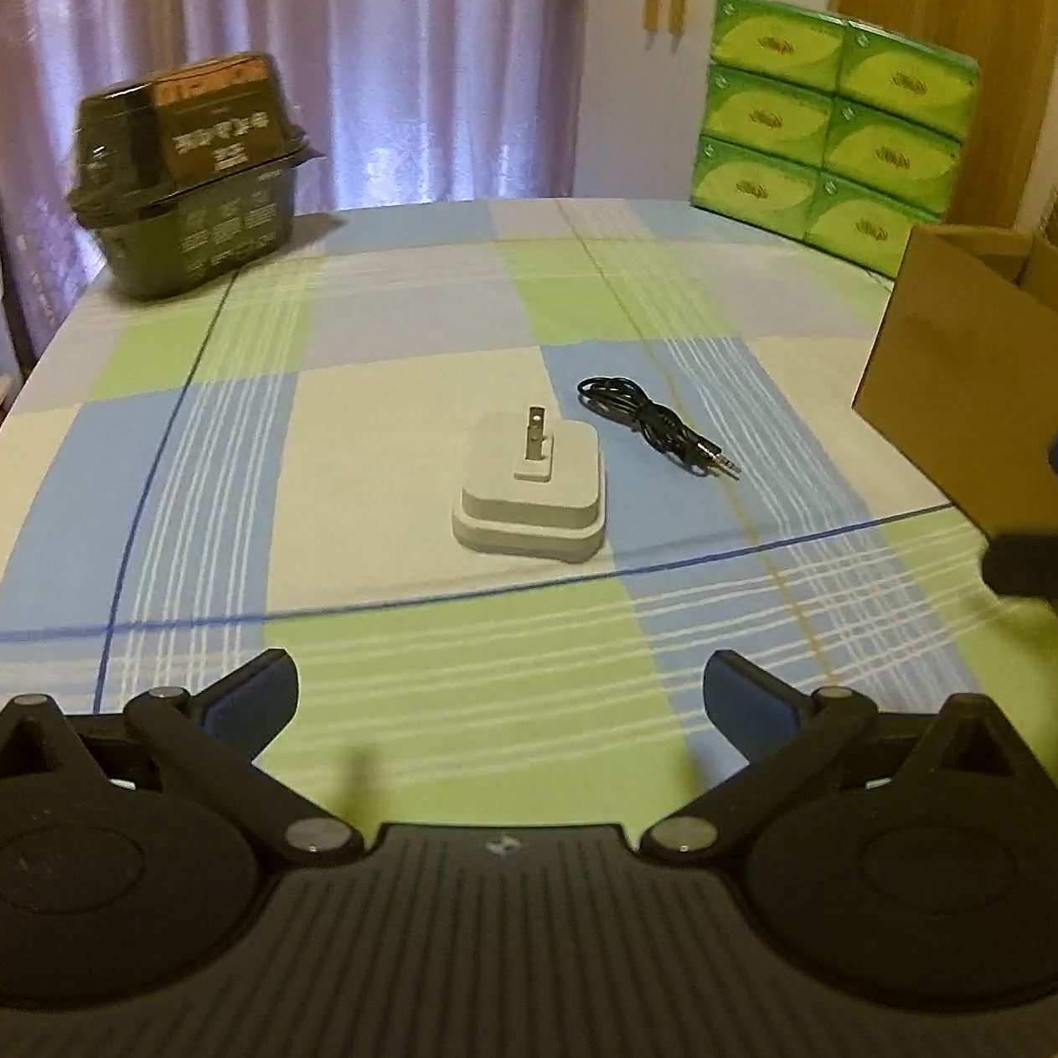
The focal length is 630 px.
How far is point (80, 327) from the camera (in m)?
0.391
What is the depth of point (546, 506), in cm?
24.6
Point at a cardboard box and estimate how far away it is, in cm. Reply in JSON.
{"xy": [1002, 348], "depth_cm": 23.4}
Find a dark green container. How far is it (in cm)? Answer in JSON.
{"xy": [188, 156], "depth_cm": 34.8}
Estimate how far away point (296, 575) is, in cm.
24.9
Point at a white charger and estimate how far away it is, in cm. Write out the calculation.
Position in the image: (532, 492)
Opposite edges: (524, 553), (542, 408)
Size in the image = √((542 − 524)² + (553 − 408)²) = 146 px
True size ≈ 6.0 cm
Depth = focal length × true size / size in the image = 630 × 6.0 / 146 = 25.9 cm
